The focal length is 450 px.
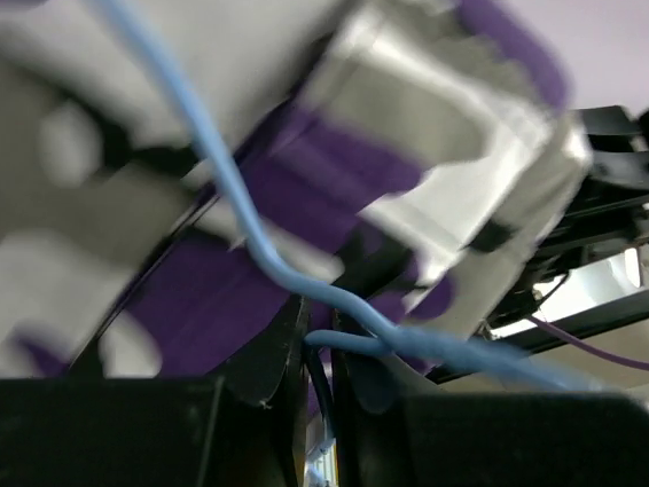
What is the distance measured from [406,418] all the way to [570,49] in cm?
69.5

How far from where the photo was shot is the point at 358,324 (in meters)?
0.11

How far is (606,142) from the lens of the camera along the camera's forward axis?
0.24 m

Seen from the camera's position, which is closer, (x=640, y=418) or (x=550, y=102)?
(x=640, y=418)

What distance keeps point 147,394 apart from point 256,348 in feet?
0.20

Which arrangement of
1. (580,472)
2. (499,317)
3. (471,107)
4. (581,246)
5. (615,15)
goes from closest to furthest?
1. (580,472)
2. (471,107)
3. (581,246)
4. (499,317)
5. (615,15)

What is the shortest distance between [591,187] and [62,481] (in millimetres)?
244

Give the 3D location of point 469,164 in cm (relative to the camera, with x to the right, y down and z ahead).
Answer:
(5.4, -3.0, 16.9)

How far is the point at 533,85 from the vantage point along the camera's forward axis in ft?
0.54

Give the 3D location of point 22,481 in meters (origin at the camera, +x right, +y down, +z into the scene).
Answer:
(-0.021, 0.016, 0.030)

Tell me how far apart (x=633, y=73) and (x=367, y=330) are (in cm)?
71.5

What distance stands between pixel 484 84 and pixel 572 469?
0.500 ft

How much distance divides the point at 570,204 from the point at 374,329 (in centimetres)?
17.5

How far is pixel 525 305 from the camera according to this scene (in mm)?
351

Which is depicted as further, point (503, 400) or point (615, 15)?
point (615, 15)

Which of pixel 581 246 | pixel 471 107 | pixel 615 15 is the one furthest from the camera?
pixel 615 15

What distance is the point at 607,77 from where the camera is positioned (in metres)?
0.62

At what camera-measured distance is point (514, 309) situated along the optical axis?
0.35 m

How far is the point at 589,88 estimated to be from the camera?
0.63m

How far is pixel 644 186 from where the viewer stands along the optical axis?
0.22 m

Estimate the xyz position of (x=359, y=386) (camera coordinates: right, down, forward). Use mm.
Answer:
(6, 24, 74)

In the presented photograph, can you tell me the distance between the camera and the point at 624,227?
0.799 feet

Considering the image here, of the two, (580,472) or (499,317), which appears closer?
(580,472)
